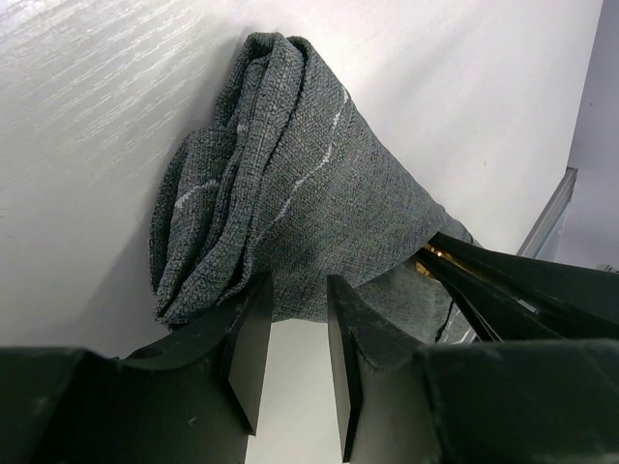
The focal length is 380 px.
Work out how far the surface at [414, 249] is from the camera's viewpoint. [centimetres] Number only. 18.2
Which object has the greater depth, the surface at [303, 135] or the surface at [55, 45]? surface at [303, 135]
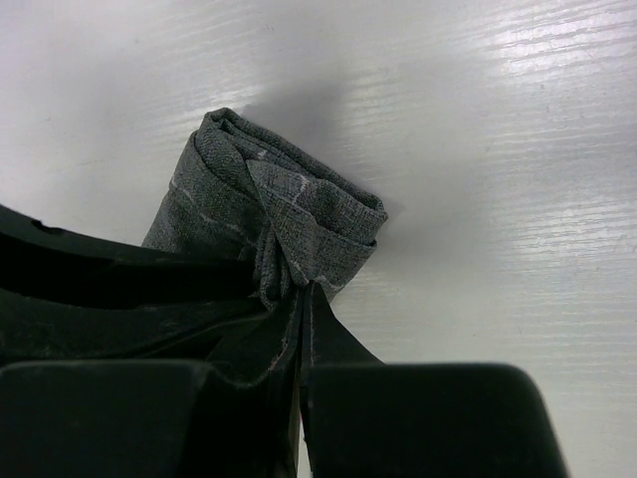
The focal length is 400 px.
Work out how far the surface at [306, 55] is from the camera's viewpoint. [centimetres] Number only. 15.0
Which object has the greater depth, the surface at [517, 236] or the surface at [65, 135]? surface at [65, 135]
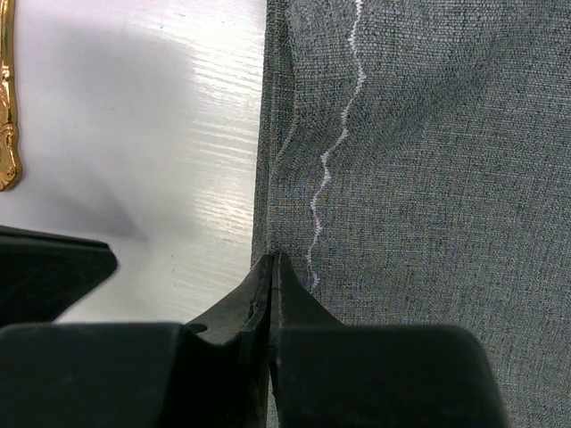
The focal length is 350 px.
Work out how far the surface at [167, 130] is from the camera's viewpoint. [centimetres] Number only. 17.2
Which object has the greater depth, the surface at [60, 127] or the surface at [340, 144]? surface at [60, 127]
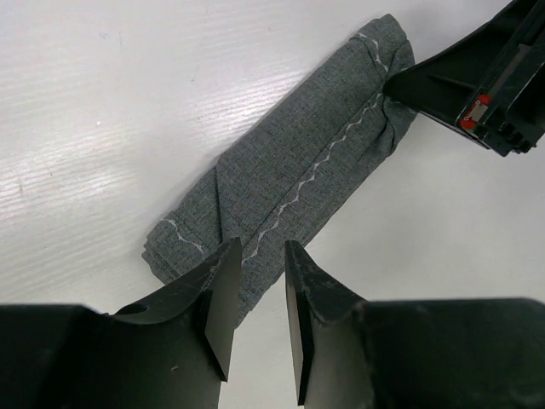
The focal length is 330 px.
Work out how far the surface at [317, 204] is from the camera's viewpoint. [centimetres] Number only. 25.6
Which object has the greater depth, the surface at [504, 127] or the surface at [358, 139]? surface at [358, 139]
